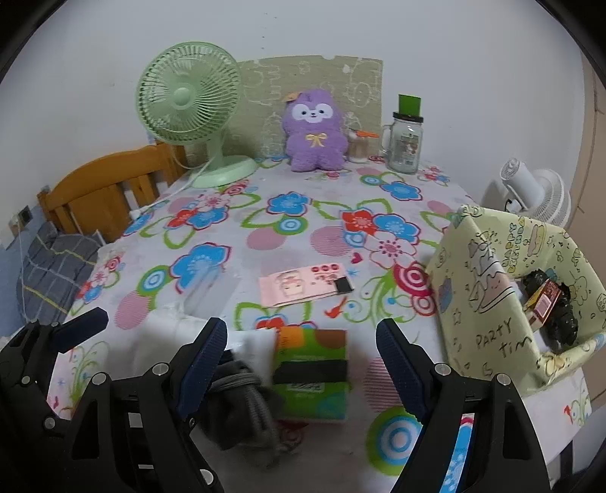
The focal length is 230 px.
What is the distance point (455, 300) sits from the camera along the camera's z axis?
16.1 centimetres

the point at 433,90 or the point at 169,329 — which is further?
the point at 433,90

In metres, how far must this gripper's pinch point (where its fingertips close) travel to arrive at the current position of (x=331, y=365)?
0.05

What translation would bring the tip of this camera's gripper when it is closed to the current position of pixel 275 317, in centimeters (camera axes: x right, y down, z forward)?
(-2.5, 1.7, 8.4)

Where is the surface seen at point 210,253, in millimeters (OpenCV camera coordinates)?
(-119, -9, 291)

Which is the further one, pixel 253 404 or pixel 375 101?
pixel 375 101

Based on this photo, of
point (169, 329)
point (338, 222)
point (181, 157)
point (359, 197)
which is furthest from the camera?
point (181, 157)

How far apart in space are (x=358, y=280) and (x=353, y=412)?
137 mm

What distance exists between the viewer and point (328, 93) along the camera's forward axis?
18.44 inches

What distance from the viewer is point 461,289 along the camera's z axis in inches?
5.97

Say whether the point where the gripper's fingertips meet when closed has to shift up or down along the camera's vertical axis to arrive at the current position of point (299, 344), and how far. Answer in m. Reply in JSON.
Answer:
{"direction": "down", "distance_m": 0.026}

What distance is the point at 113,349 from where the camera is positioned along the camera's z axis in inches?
7.06

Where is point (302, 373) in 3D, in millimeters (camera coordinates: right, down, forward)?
(1, 78, 148)

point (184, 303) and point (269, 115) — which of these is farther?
point (269, 115)

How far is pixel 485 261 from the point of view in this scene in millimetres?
122

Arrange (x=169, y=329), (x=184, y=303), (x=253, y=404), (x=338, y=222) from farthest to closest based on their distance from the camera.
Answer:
(x=338, y=222), (x=184, y=303), (x=169, y=329), (x=253, y=404)

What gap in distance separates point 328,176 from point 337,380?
41.0cm

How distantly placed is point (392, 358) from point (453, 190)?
0.48m

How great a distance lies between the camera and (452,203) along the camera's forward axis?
0.37m

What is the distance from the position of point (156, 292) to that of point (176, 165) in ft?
1.59

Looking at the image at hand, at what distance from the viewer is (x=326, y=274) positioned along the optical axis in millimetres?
241

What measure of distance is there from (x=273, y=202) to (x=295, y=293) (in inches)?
8.26

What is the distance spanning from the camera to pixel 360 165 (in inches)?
20.27

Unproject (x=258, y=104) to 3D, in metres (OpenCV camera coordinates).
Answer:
(-0.110, -0.404, 0.503)

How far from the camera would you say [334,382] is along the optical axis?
0.466 ft

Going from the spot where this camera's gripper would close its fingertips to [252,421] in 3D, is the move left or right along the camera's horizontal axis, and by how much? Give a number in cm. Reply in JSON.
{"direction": "left", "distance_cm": 2.8}

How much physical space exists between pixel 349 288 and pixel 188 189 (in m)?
0.43
